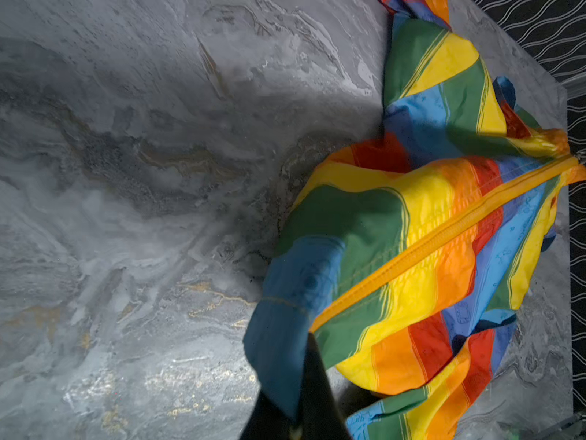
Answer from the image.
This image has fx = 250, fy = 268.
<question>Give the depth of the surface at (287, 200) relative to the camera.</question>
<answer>9.8 inches</answer>
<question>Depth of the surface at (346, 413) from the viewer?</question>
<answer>10.8 inches</answer>
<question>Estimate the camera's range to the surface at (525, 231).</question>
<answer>10.3 inches</answer>
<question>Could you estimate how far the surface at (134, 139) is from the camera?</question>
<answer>7.6 inches</answer>
